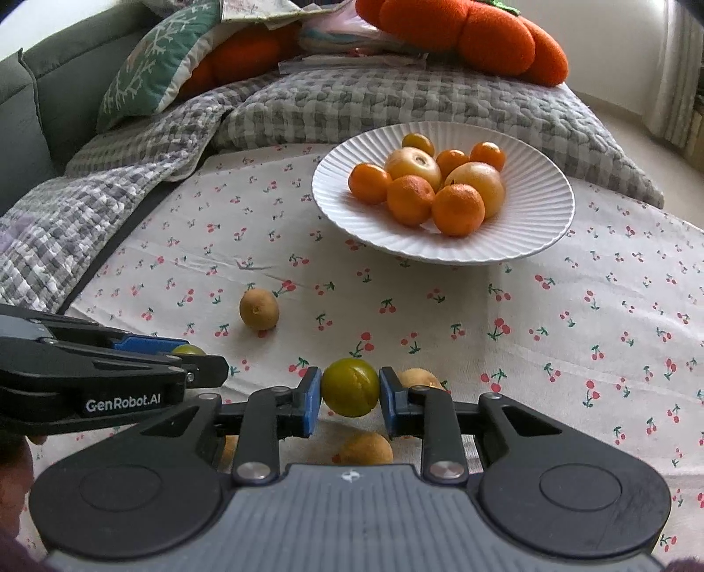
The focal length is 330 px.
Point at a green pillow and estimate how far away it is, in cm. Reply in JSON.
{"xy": [154, 66], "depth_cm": 37.2}
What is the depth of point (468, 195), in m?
0.20
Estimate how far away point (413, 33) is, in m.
0.34
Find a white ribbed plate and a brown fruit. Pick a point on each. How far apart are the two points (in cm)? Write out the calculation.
White ribbed plate: at (541, 193), depth ≈ 22.5 cm
Brown fruit: at (258, 309), depth ≈ 20.6 cm
Gap across the image ≈ 23.5 cm
Depth gap = 22.5 - 20.6 = 1.9 cm
Total distance = √(gap across the image² + depth gap²) = √(23.5² + 1.9²) = 23.6 cm
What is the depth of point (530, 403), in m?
0.16
